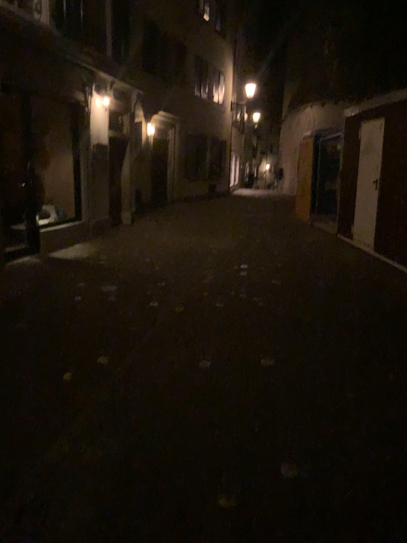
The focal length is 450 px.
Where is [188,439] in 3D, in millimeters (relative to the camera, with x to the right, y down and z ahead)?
(-75, 923, 2408)

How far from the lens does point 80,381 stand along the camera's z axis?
2975mm

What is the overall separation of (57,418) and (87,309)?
5.71 feet

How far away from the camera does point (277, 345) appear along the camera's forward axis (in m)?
3.57

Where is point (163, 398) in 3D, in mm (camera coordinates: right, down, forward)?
(-244, 823, 2797)

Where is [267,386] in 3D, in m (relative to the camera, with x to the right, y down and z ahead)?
(0.42, 0.78, 2.94)

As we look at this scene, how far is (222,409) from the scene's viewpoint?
2672mm

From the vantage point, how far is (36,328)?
372 centimetres

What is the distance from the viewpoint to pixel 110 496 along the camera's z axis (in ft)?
6.59

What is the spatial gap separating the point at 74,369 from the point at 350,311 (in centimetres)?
261

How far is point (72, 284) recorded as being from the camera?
4922 millimetres

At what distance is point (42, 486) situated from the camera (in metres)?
2.08

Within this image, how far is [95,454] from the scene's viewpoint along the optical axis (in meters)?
2.29

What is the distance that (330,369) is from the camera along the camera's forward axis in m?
3.17

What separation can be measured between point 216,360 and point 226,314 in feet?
3.36

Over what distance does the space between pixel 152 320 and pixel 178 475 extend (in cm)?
206
